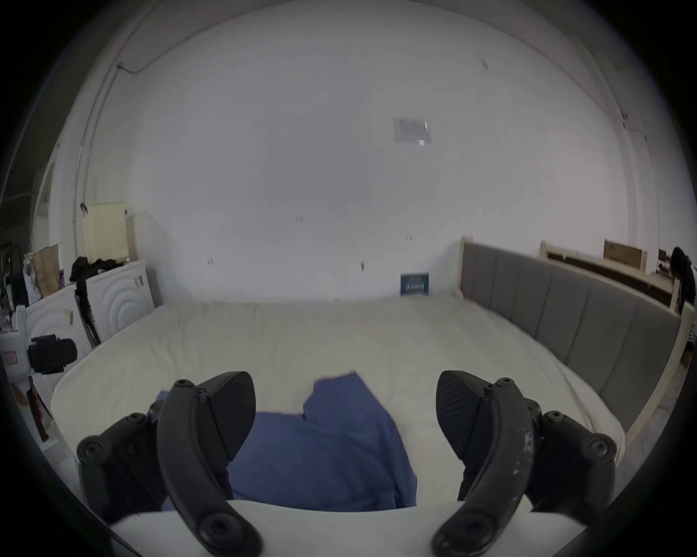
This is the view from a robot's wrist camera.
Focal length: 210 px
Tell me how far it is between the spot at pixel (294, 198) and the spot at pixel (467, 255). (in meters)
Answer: 0.995 meters
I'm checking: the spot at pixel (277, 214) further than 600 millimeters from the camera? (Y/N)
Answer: Y
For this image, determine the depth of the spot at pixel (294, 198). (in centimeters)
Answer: 105.7 centimeters
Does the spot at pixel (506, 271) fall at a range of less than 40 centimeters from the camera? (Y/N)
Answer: N
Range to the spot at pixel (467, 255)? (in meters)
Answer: 0.994 meters
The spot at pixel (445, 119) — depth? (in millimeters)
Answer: 922 millimeters
